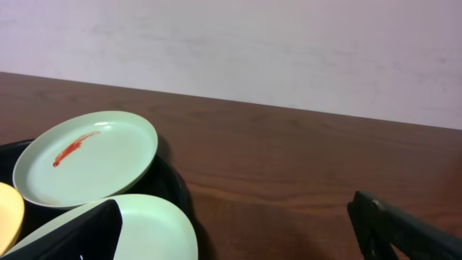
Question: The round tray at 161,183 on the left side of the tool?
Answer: Yes

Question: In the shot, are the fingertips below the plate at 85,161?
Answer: Yes

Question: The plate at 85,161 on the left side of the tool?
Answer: Yes

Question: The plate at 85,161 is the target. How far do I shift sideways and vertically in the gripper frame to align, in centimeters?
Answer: left 21.1, down 11.3

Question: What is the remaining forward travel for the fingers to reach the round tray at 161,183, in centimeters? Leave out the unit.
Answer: 18.8

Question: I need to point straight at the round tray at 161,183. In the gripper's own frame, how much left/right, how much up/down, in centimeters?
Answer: left 9.4, down 13.0

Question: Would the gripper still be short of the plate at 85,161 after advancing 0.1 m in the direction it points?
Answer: Yes

